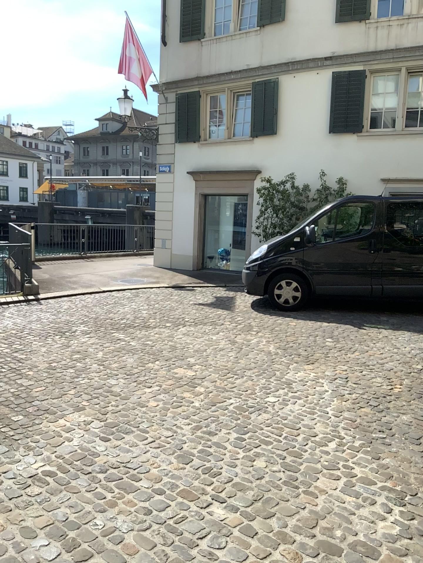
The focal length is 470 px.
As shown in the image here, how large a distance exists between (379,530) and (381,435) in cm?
112

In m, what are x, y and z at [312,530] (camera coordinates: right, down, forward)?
(0.48, 1.20, 2.26)

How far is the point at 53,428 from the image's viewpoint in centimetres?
327

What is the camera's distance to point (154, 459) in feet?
9.48

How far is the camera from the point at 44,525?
89.1 inches

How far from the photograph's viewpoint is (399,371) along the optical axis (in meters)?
4.68

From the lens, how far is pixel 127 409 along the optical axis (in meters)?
3.63

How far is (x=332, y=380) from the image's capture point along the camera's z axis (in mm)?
4367

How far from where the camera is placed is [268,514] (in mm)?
2365

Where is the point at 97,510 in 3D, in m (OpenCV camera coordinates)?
(-0.58, 1.16, 2.38)

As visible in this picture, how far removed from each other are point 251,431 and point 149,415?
0.77 metres

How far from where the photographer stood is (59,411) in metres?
3.55

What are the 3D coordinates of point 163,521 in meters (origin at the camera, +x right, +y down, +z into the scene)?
(-0.24, 1.18, 2.30)

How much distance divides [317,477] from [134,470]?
3.48ft

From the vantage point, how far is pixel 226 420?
347 centimetres
